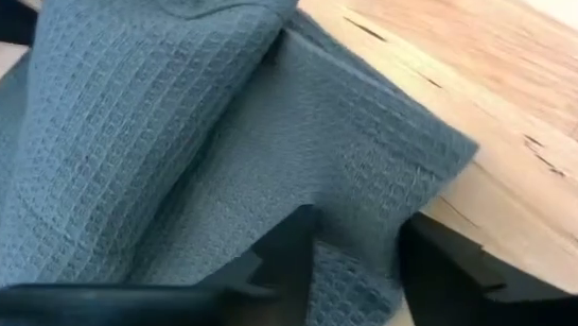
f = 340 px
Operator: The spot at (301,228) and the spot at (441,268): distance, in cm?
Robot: 3.3
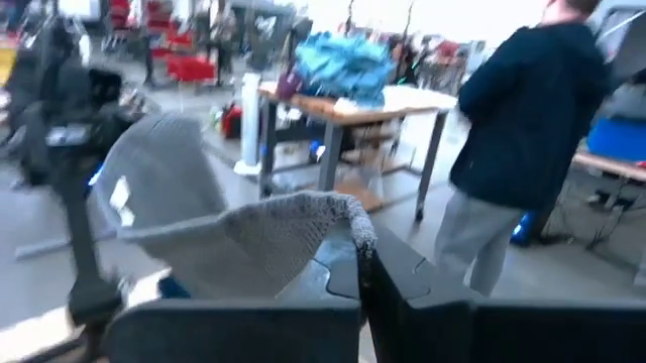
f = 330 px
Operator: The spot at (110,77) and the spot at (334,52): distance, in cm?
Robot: 190.8
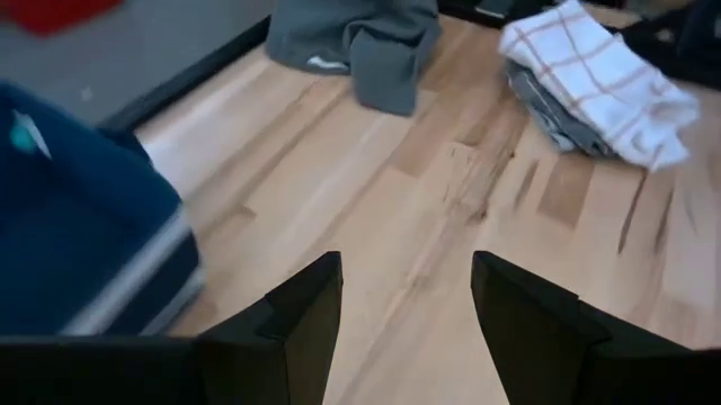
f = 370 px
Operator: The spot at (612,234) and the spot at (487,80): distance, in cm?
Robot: 28.7
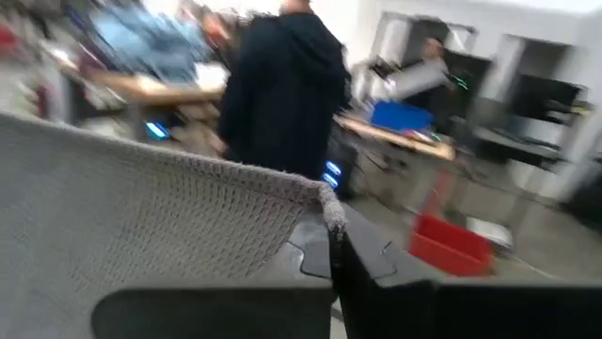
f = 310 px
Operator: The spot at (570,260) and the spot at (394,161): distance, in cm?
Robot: 186.0
